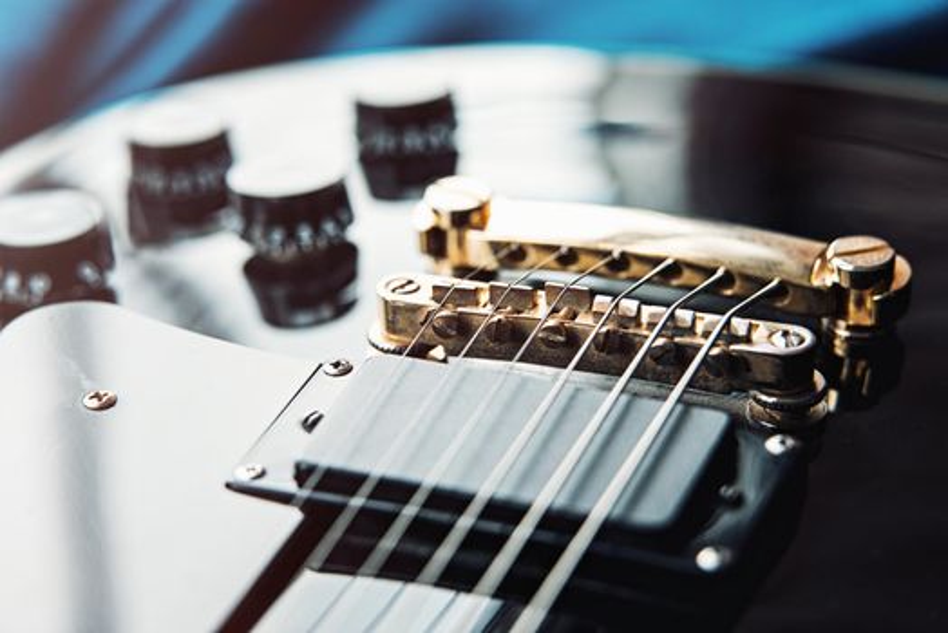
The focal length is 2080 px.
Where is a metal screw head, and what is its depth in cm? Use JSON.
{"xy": [862, 261], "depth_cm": 39.5}
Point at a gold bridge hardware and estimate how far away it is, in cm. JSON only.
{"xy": [648, 239], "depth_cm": 40.8}
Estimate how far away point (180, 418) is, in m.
0.372
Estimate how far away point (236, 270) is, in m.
0.450
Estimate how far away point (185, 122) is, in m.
0.485
